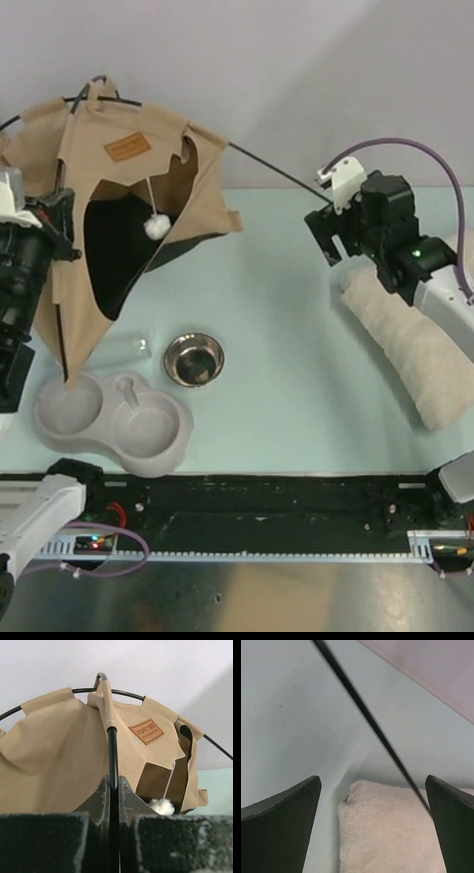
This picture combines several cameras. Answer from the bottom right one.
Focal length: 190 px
Query: Estimate the camera's range to the cream fluffy pillow at <381, 834>.
Options: 27.6 cm | 54.1 cm | 106.0 cm
Result: 27.6 cm
Query: What is the depth value of the surface at <247, 677>?
Options: 18.0 cm | 8.3 cm | 3.8 cm | 39.0 cm
Result: 39.0 cm
Query: Compute the norm of the vector from the surface at <307, 798> to the surface at <364, 802>.
Options: 18.3 cm | 11.5 cm | 29.3 cm | 7.2 cm
Result: 18.3 cm
Query: I want to know how far the surface at <338, 796> is from the camera.
Options: 38.6 cm | 81.7 cm
Result: 38.6 cm
Query: Tell me how far into the scene the surface at <401, 845> sits, measured from the camera.
Options: 27.5 cm | 17.6 cm | 11.3 cm
Result: 27.5 cm
Query: Is the separation between the surface at <384, 700> and the camera under 70 cm?
Options: No | Yes
Result: Yes
